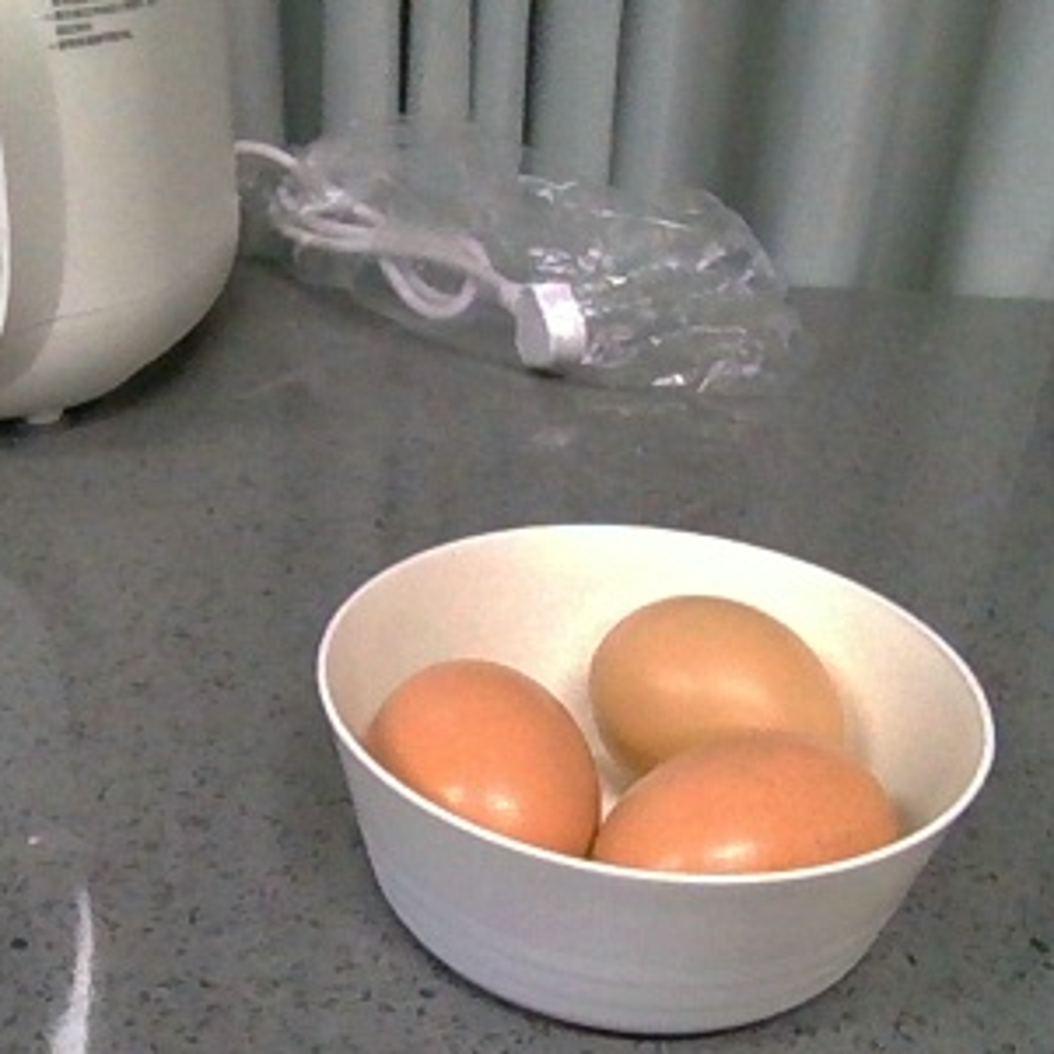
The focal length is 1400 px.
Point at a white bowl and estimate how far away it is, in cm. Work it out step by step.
Pixel: (583, 943)
Opposite edges: (348, 780), (982, 780)
Apparent span = 982 - 348 = 634 px
Real span ≈ 10.4 cm
Distance from the camera = focal length × real span / apparent span = 1400 × 10.4 / 634 = 23.0 cm
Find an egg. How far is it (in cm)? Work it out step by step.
Pixel: (463, 733)
Opposite edges: (389, 694), (599, 799)
Apparent span = √((599 - 389)² + (799 - 694)²) = 235 px
Real span ≈ 4.3 cm
Distance from the camera = focal length × real span / apparent span = 1400 × 4.3 / 235 = 25.6 cm
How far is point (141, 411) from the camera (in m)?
0.482
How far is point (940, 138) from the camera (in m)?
0.628
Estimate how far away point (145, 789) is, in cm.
29.5
